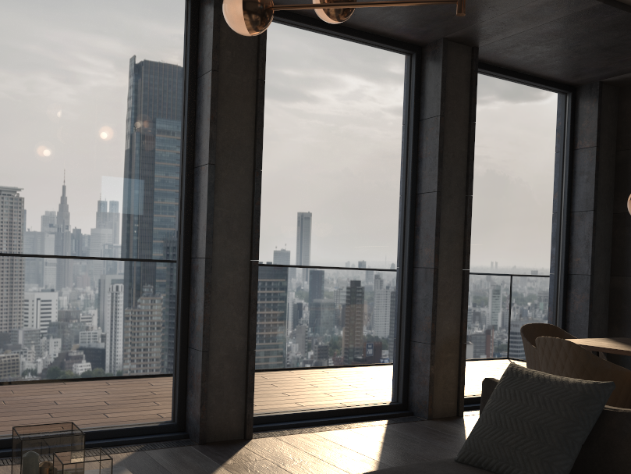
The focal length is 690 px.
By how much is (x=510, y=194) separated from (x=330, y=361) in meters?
2.37

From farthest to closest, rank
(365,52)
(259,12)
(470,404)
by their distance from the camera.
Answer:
(470,404) > (365,52) > (259,12)

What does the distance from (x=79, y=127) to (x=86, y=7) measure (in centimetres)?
74

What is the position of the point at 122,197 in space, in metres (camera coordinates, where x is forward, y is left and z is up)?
(4.47, 1.24, 0.25)

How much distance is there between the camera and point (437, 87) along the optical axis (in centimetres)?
551

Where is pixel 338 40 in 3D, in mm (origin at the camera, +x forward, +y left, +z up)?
(5343, -173, 1481)

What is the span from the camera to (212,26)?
451 centimetres

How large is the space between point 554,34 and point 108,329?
3.91 meters

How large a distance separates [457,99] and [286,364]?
251cm

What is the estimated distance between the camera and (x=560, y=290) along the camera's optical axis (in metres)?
6.59

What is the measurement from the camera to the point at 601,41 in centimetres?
543

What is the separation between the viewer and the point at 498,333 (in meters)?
6.17

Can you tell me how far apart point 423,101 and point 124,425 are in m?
3.36

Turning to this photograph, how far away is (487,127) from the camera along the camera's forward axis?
6139mm

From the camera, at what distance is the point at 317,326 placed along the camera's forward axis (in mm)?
5190

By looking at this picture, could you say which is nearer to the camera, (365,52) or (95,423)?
(95,423)

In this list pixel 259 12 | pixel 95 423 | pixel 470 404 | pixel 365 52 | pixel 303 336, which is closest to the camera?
pixel 259 12

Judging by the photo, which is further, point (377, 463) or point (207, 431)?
point (207, 431)

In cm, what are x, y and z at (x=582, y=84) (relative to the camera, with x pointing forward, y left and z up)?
(662, -254, 144)

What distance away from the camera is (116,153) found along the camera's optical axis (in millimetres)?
4458

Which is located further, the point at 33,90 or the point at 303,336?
the point at 303,336

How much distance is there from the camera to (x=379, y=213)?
18.1 feet

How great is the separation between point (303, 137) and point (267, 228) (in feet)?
2.44
